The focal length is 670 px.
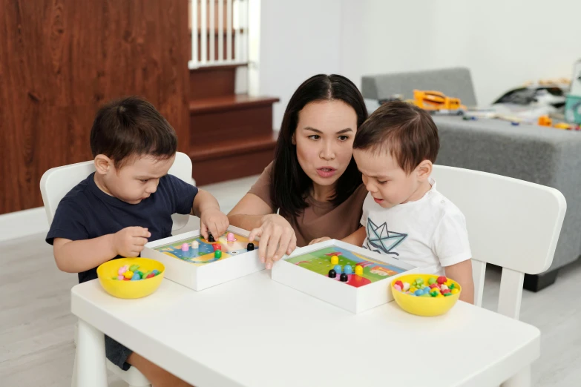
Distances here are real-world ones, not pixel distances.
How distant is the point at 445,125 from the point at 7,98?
1.96m

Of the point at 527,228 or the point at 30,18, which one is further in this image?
the point at 30,18

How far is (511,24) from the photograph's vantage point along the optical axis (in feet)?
15.0

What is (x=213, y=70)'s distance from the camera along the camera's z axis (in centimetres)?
457

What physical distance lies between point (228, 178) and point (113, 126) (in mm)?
2834

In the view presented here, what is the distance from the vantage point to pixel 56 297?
98.2 inches

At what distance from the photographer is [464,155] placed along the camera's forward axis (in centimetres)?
275

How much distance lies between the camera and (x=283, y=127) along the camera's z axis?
1.55 metres

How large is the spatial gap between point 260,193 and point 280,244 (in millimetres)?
529

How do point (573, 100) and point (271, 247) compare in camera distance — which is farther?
point (573, 100)

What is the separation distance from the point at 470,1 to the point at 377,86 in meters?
1.54

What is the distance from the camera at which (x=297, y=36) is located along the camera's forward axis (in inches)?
194

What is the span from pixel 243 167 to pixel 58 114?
135 cm

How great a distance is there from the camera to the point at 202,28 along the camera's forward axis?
450 cm

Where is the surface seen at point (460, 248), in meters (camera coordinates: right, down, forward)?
(0.32, 0.10, 1.24)

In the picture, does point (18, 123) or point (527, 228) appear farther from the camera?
point (18, 123)

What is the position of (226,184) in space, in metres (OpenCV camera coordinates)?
(-0.40, -0.06, 4.14)

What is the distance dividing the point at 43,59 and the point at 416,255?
7.91 feet

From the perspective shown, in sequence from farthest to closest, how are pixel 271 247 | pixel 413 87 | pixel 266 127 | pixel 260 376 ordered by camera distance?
pixel 266 127 > pixel 413 87 > pixel 271 247 > pixel 260 376

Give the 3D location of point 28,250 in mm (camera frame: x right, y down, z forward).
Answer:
(-1171, 257, 2977)

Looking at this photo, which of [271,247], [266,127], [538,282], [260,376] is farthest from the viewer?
[266,127]

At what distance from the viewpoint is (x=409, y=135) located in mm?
1249

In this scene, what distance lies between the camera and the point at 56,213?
53.1 inches
